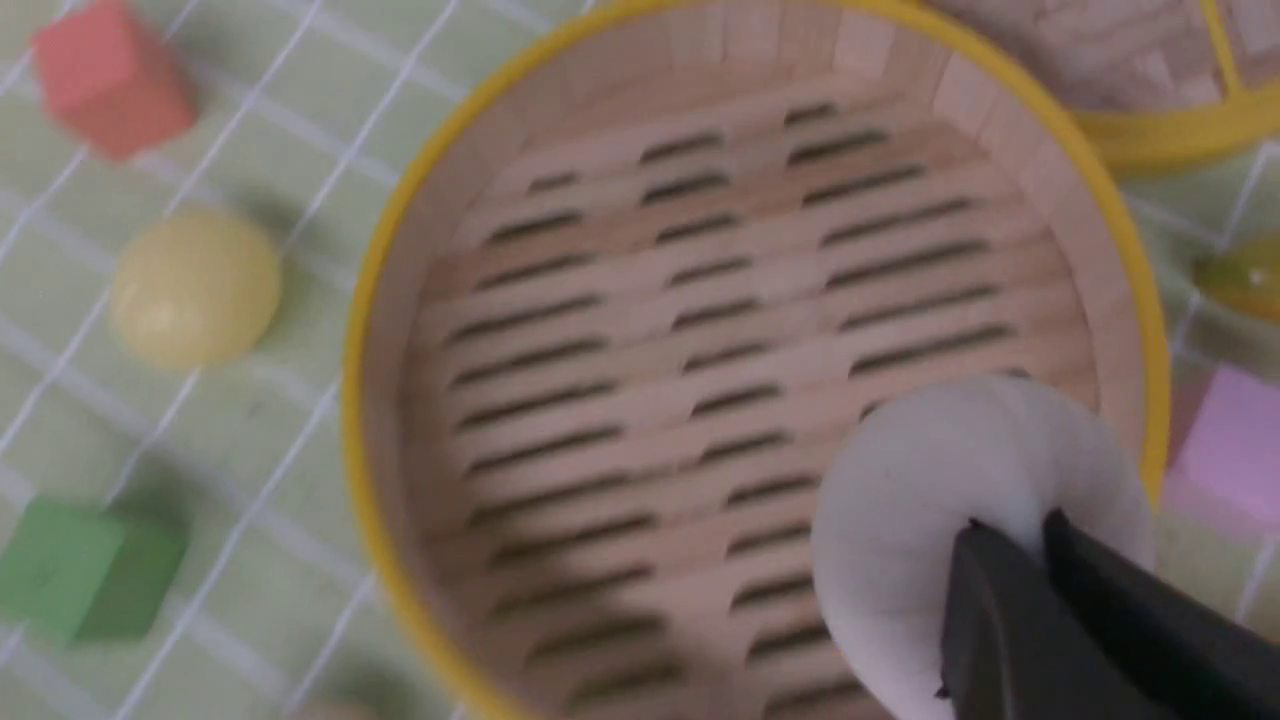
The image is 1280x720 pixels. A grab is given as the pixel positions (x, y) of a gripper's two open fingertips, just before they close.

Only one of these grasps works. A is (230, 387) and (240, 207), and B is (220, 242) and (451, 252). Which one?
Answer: A

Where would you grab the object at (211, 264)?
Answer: [[146, 395], [276, 205]]

